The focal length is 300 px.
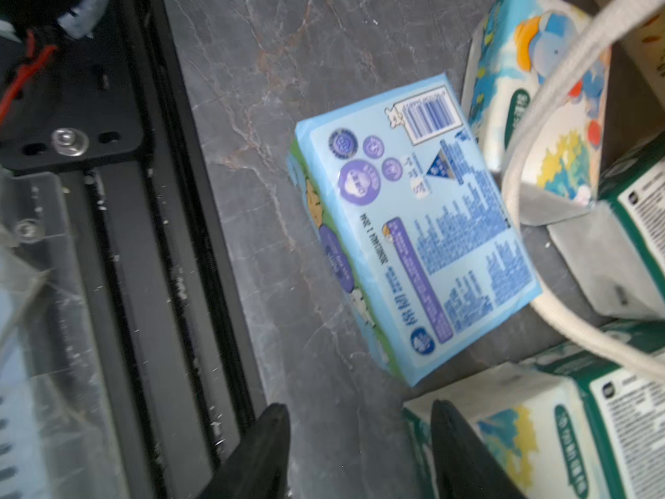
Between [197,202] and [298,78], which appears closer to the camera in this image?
[197,202]

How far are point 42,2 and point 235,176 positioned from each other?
4.94 inches

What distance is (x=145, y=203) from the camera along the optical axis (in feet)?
0.620

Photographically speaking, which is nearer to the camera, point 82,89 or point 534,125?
point 534,125

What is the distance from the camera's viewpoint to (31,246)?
0.573 ft

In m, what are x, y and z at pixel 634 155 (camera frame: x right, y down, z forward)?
(0.258, -0.075, 0.227)

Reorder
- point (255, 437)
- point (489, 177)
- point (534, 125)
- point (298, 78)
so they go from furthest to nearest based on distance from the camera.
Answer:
1. point (298, 78)
2. point (489, 177)
3. point (534, 125)
4. point (255, 437)

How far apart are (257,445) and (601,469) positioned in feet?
0.645

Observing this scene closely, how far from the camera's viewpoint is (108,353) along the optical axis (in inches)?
6.82

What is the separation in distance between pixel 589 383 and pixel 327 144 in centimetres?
19.7

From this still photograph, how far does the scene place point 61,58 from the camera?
183 mm

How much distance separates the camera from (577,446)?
0.151 m

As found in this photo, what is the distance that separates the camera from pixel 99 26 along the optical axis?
18.9cm

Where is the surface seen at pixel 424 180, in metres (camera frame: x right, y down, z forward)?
(0.051, -0.035, 0.157)

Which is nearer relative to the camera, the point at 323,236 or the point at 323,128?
the point at 323,128

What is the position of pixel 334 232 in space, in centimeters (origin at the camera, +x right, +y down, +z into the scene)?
(0.2, -0.9, 16.0)

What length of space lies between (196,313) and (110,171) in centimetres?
9.4

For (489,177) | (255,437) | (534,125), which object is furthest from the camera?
(489,177)

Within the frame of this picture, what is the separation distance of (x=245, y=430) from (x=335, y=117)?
6.88 inches

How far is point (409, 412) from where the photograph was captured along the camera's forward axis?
186mm

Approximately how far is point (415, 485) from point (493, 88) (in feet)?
0.824

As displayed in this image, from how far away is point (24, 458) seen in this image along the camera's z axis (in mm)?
161

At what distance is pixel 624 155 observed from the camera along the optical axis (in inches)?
9.61
